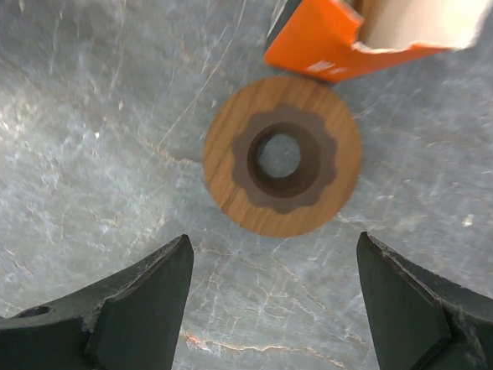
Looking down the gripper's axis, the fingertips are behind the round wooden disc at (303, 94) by 10 cm.
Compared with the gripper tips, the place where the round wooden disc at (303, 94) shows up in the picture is higher.
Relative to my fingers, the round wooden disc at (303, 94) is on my right.
